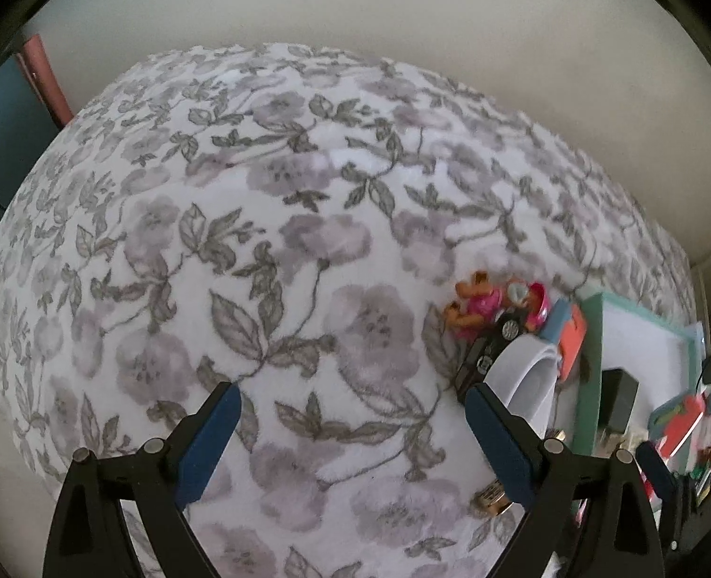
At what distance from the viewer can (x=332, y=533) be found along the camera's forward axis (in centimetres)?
13.9

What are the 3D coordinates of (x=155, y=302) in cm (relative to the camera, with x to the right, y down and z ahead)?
(-15.2, 0.8, 18.3)

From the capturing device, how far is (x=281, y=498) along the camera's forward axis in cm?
14.6

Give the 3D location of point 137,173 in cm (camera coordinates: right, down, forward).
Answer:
(-23.3, -12.9, 22.8)

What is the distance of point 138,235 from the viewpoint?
0.660 ft

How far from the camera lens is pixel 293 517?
0.463ft

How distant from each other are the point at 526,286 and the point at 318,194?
0.173 m

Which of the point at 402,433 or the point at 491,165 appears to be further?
the point at 491,165

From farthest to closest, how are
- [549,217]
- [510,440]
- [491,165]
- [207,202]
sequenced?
[491,165]
[549,217]
[207,202]
[510,440]

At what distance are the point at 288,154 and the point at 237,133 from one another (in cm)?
7.3

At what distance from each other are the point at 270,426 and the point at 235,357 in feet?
0.169

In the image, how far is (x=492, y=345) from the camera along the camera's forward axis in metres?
0.155

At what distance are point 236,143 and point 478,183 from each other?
237mm

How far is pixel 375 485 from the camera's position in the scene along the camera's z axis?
0.154m

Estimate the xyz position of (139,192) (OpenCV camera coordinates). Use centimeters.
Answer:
(-21.5, -10.1, 21.9)

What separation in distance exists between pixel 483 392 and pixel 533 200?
239 millimetres

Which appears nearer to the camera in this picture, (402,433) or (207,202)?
(402,433)

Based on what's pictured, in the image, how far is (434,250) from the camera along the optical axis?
216 millimetres

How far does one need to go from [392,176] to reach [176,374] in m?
0.232

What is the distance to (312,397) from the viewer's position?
17.2 centimetres

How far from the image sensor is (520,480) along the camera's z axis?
0.059 meters

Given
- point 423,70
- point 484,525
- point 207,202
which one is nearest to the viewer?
point 484,525
